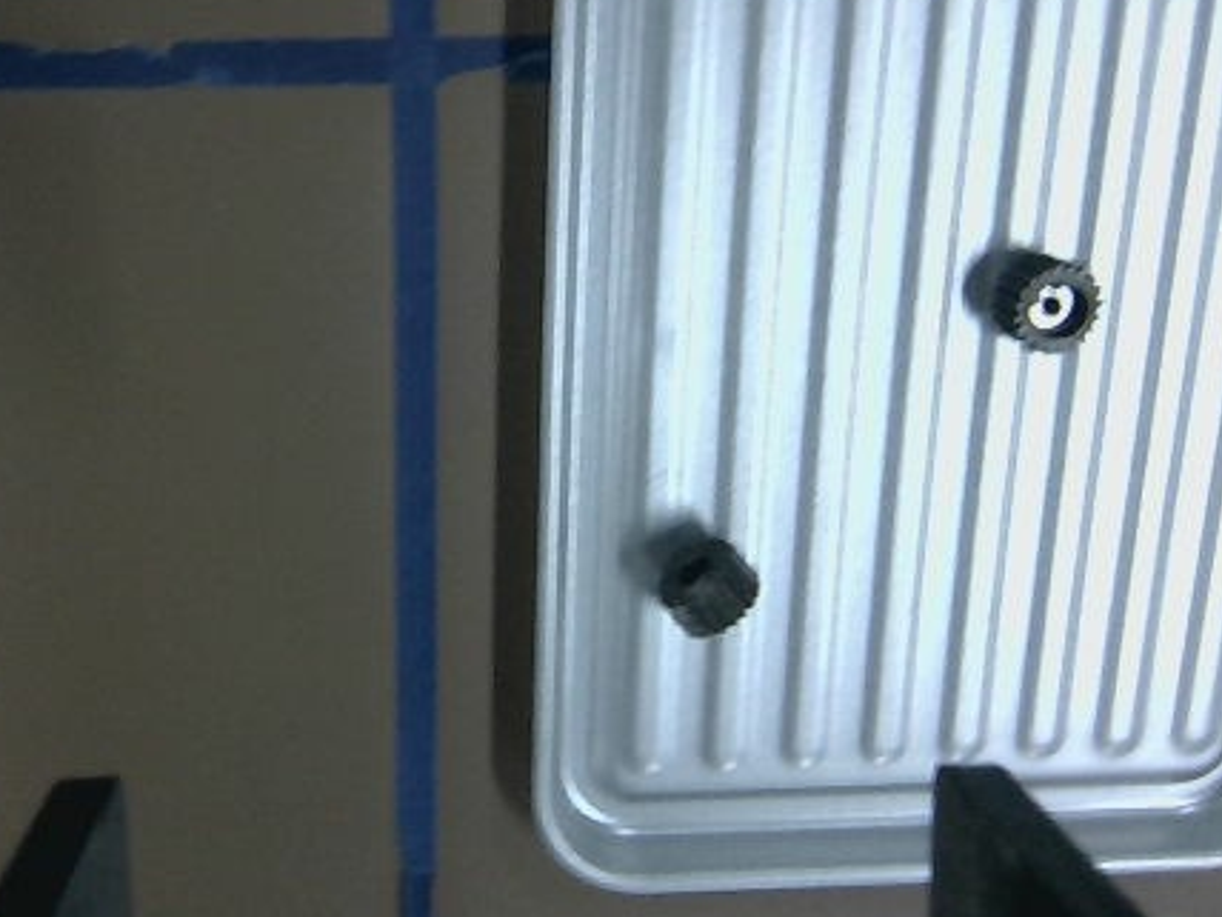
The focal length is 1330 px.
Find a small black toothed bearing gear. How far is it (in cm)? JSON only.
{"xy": [1049, 301], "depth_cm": 30.2}
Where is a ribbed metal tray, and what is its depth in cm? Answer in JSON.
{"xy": [903, 21], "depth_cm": 29.0}
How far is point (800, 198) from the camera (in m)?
0.30
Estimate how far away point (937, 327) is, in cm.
30.7
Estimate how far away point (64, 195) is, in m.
0.29
